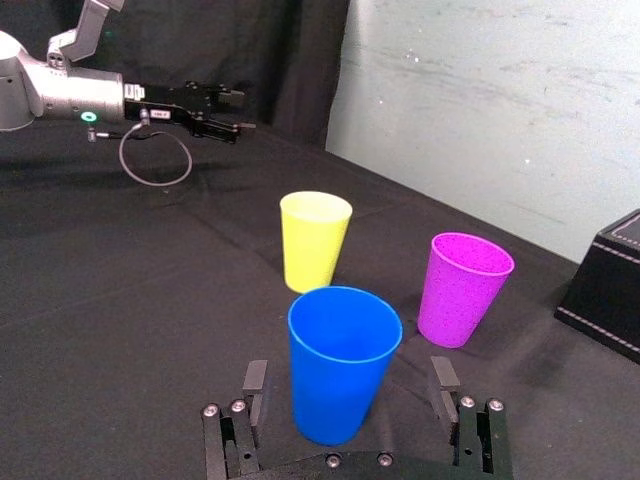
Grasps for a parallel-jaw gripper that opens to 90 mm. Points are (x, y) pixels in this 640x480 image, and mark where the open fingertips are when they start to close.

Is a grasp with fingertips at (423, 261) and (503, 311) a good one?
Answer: Yes

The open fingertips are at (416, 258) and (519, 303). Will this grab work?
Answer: Yes

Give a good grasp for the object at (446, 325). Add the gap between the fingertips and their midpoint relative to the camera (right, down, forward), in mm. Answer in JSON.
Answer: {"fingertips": [[411, 265], [515, 301]], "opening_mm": 85, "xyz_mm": [112, 30, 321]}

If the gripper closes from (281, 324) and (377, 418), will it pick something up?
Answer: Yes

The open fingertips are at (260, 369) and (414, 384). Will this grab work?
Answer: Yes

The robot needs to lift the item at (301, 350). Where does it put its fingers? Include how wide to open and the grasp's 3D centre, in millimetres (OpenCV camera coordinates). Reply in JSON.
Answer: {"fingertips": [[268, 343], [409, 373]], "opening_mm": 86, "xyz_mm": [8, 66, 233]}

